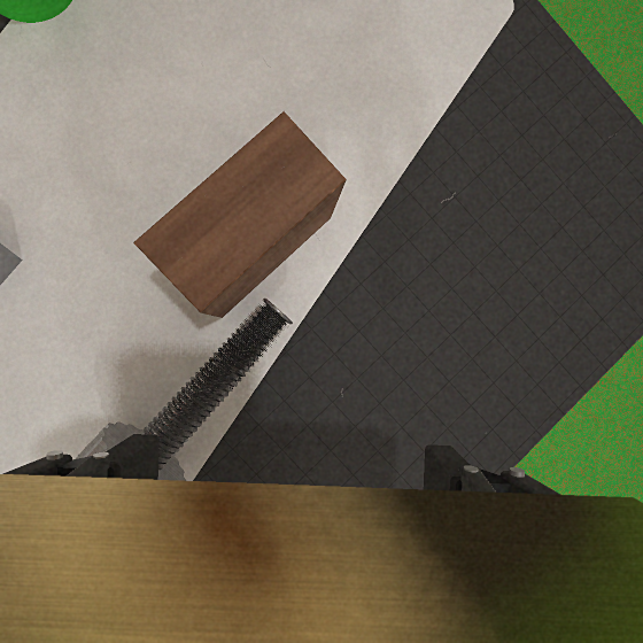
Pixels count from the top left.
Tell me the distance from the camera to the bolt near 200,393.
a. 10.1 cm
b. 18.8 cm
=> b. 18.8 cm
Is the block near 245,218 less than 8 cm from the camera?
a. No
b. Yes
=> a. No
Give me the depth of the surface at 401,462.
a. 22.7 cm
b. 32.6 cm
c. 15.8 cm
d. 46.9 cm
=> a. 22.7 cm
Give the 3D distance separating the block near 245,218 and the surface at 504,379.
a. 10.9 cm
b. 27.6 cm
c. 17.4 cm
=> c. 17.4 cm
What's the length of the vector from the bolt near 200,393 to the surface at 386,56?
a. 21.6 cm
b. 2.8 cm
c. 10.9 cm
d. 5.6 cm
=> a. 21.6 cm
